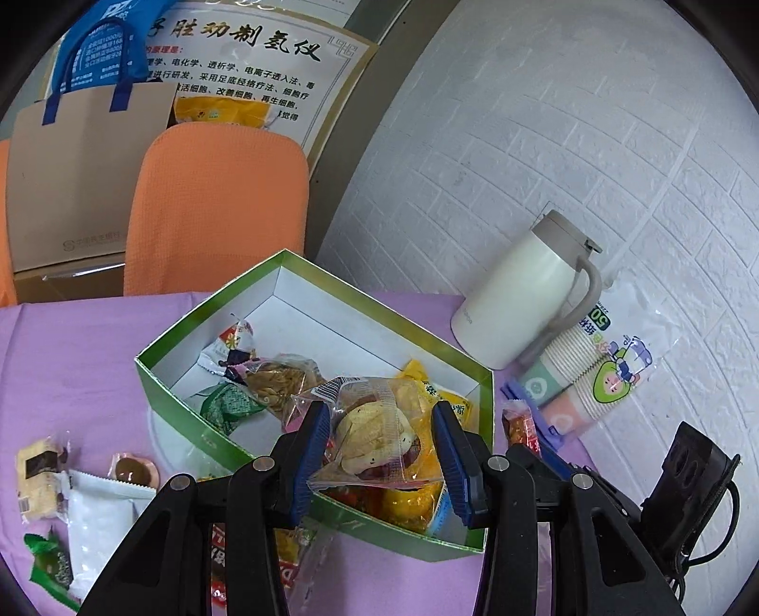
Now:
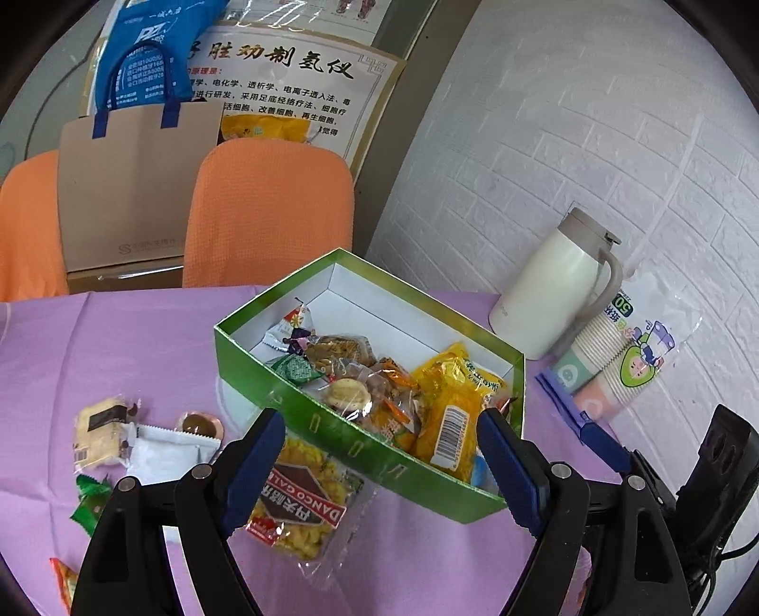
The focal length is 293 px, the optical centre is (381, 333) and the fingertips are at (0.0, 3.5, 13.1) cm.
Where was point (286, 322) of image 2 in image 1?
[221, 342]
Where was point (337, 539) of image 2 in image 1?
[294, 596]
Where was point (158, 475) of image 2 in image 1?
[97, 536]
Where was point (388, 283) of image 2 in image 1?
[339, 290]
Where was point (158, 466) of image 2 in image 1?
[95, 524]
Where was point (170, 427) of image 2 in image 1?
[103, 474]
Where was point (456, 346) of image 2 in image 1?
[414, 366]
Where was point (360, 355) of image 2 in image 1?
[307, 383]
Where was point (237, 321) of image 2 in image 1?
[161, 348]
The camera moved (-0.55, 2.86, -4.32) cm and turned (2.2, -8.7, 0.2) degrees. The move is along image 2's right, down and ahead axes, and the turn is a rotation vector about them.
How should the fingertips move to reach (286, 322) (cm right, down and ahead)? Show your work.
Same point in image 1: (221, 342)
Lens distortion: large, but it has little effect on this depth
Corrected for the turn = (221, 342) rotated by (-2.2, 8.7, -0.2) degrees = (275, 353)
Shift in y = 353 - 322 = 31 px
Pixels from centre = 353 - 333 = 20 px
Depth = (focal length * move down - pixels from centre * move ahead) / shift = (293 * 2.86 - 20 * (-4.32)) / 31 = (837.98 - (-86.4)) / 31 = 924.38 / 31 = 29.8 cm
Right of the camera ~ -10.0 cm
Down from the camera ~ -1.2 cm
Offset = (right, down, depth) - fingertips = (-10.0, -1.2, 29.8) - (0.0, 3.5, 13.1) = (-10.0, -4.7, 16.7) cm
Between the fingers? no
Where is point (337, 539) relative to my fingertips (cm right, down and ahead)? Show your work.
Same point in image 1: (294, 596)
Lens distortion: too large to triangulate
Depth by eye ~ 18.4 cm
Right of the camera ~ -3.3 cm
Down from the camera ~ 15.9 cm
Offset = (right, down, depth) - fingertips = (-3.3, 15.9, 18.4) - (0.0, 3.5, 13.1) = (-3.3, 12.4, 5.3) cm
Between the fingers? no
